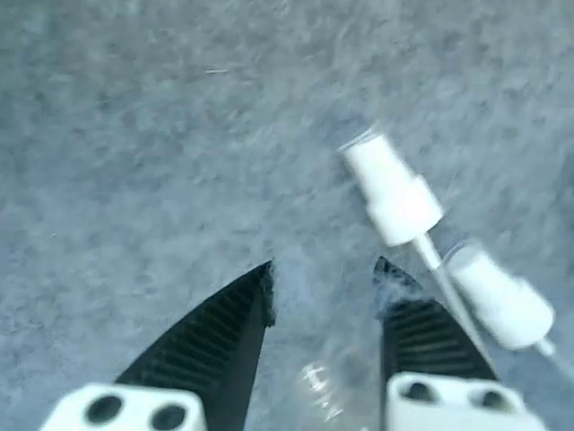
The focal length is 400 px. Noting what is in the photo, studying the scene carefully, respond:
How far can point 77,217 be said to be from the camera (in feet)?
0.56

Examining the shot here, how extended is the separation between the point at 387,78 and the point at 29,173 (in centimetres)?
14.7

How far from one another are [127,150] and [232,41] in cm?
5.9

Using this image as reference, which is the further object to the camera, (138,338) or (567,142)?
(138,338)

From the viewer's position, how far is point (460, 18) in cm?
14.1

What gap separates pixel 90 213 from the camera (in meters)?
0.17

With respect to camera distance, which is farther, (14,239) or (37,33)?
(14,239)

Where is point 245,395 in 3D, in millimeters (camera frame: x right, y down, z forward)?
(-10, 47, 104)

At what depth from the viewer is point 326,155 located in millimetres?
157

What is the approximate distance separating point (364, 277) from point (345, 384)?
54mm

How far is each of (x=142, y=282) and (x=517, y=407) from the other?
0.15 meters

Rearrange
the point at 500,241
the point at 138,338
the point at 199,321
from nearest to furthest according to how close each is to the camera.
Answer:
the point at 199,321
the point at 500,241
the point at 138,338

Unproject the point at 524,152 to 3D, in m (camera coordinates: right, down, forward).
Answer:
(0.089, -0.023, 0.152)

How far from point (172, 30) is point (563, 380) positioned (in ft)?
0.72

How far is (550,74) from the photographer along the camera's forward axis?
14.4 cm

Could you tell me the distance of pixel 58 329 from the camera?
188 millimetres

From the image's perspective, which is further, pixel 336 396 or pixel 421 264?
pixel 336 396

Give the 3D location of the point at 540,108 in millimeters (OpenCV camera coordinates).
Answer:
(92, -38, 148)

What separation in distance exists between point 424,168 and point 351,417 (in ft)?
0.40

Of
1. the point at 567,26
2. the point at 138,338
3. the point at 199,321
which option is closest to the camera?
the point at 199,321

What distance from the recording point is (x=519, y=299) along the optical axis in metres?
0.15

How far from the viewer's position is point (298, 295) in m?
0.17

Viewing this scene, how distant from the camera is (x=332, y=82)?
150 millimetres
